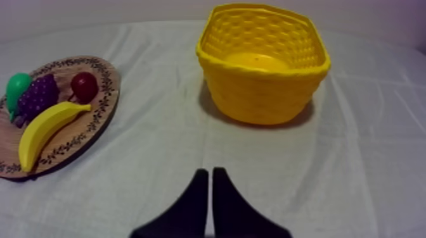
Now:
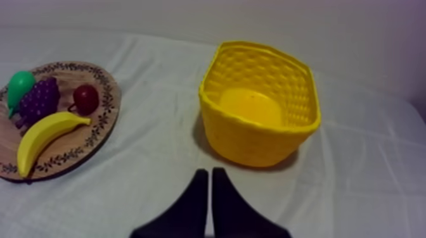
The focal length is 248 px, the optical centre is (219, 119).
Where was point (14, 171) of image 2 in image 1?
[19, 169]
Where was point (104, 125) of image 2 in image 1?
[106, 107]
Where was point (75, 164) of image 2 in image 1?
[79, 151]
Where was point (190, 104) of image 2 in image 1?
[193, 75]
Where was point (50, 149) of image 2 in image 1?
[53, 142]
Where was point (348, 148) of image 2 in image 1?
[365, 97]
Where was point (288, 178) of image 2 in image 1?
[307, 132]
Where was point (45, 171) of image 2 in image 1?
[48, 163]
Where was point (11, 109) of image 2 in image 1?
[11, 113]
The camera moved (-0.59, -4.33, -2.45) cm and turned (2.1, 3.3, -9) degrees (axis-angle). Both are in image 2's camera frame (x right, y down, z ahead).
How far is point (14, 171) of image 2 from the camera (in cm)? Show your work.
In image 1: (19, 169)
Lens distortion: too large to triangulate
Depth ≈ 27.0 cm
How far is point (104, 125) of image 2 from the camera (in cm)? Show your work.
In image 1: (106, 107)
Lens distortion: too large to triangulate
Depth ≈ 37.1 cm
